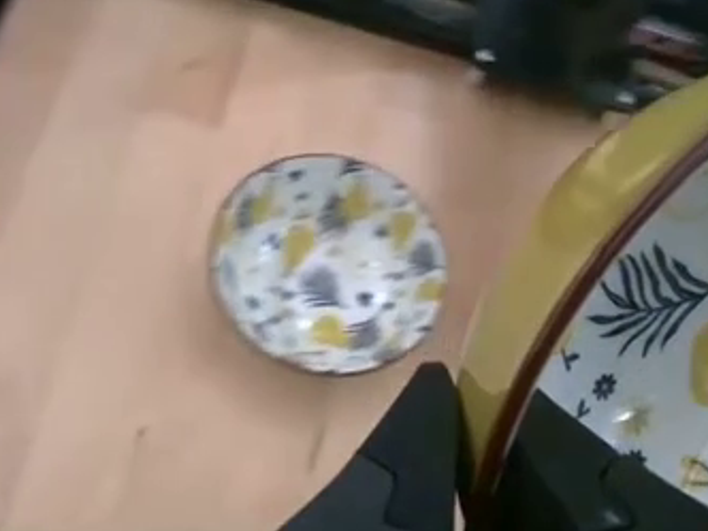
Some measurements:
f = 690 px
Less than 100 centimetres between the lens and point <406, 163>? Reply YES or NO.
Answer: YES
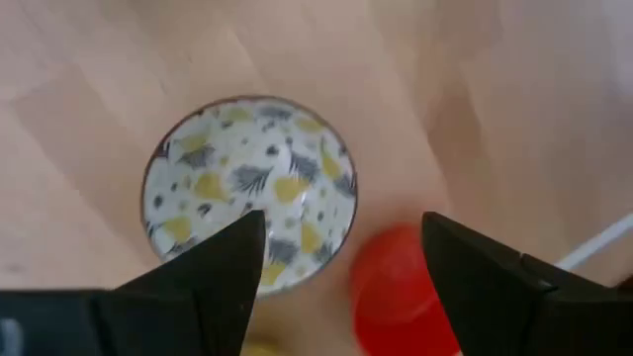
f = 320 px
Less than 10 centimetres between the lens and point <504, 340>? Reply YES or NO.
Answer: YES
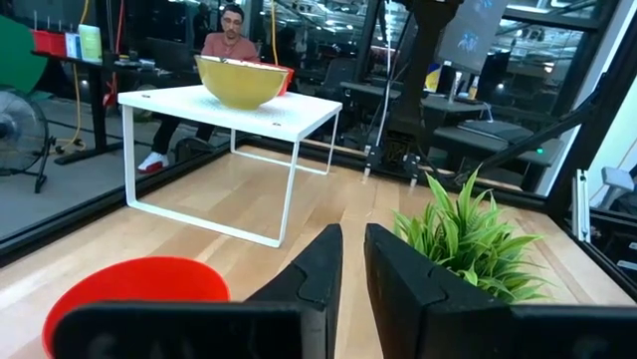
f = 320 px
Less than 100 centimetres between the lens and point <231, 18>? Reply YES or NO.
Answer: NO
